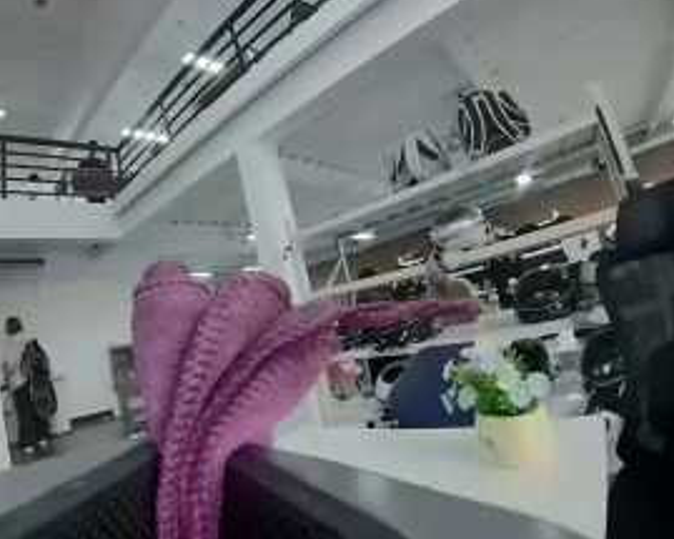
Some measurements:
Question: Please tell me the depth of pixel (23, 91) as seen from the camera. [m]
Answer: The camera is 4.792 m from pixel (23, 91).

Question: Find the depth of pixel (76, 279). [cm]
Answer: Approximately 436.2 cm.

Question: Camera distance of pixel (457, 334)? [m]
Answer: Around 2.254 m.

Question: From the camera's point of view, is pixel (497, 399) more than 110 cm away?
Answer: Nope

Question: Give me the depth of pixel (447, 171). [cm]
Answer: 205.8 cm from the camera.

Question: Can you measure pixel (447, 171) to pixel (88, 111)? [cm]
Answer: Close to 591.5 cm.

